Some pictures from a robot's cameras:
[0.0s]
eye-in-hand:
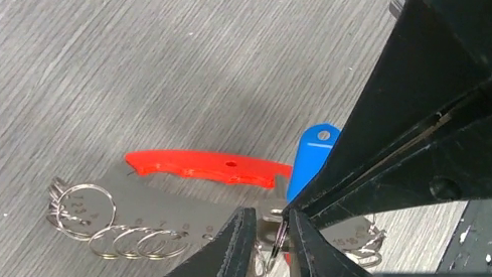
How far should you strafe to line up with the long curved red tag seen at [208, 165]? 0.037 m left.
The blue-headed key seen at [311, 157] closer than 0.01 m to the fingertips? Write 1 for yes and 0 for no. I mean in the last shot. 0
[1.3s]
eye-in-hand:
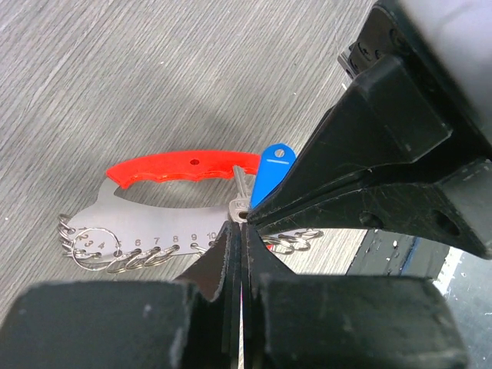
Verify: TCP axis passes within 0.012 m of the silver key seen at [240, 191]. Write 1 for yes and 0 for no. 0
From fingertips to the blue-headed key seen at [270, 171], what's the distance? ~0.032 m.
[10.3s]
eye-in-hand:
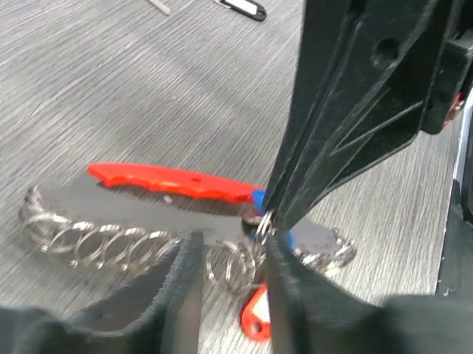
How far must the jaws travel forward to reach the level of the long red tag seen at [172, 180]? ~0.061 m.
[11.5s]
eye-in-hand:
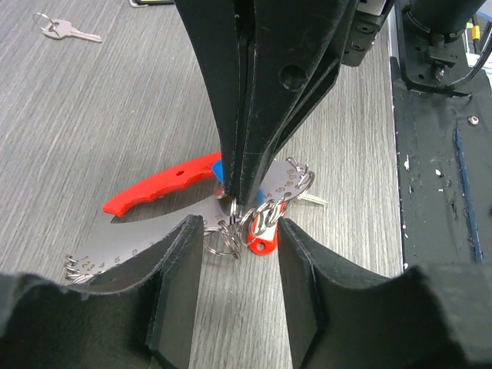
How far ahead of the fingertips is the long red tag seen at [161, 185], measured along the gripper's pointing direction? ~0.054 m.
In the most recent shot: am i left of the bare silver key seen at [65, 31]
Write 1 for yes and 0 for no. 0
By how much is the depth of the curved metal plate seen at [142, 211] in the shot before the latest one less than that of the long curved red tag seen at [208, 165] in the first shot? 0.050 m.
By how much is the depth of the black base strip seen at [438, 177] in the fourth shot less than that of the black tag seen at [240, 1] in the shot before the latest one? 0.098 m.
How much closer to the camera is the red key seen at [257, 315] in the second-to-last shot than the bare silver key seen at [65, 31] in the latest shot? 0.071 m.
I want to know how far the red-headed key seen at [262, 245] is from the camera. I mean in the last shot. ~0.213 m.
